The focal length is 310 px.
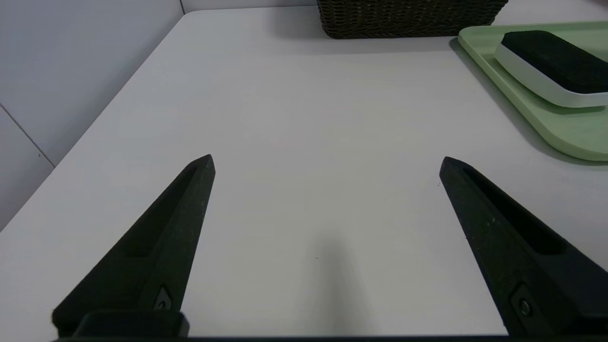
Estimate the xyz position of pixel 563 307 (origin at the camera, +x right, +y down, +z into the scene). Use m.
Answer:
(0.055, 0.028, 0.064)

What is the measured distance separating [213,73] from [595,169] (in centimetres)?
38.5

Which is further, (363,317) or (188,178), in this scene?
(363,317)

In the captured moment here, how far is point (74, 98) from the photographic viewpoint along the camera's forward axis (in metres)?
0.306

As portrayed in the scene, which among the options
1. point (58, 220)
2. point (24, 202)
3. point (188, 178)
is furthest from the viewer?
point (24, 202)

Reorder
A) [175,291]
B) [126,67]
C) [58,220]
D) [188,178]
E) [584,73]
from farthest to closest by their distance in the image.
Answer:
1. [126,67]
2. [584,73]
3. [58,220]
4. [188,178]
5. [175,291]

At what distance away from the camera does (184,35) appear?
0.467m

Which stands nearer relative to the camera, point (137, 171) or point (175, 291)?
point (175, 291)

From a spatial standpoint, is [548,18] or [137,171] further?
[548,18]

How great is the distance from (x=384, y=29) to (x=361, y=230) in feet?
1.087

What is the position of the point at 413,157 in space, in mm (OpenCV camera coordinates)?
(91, -13, 253)

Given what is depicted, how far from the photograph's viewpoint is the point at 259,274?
186mm

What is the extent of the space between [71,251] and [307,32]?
0.400 meters

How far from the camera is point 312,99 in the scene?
0.323 meters

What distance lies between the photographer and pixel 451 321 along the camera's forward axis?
0.162m

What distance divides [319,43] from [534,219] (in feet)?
1.300

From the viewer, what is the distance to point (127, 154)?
27.1 centimetres

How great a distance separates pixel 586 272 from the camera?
0.069m

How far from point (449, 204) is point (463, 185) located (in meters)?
0.125

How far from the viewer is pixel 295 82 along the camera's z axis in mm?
351

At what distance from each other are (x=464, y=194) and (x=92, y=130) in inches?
13.07

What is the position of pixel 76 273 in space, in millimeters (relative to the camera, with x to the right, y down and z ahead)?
(-143, 63, 191)

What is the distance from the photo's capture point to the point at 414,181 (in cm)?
23.5
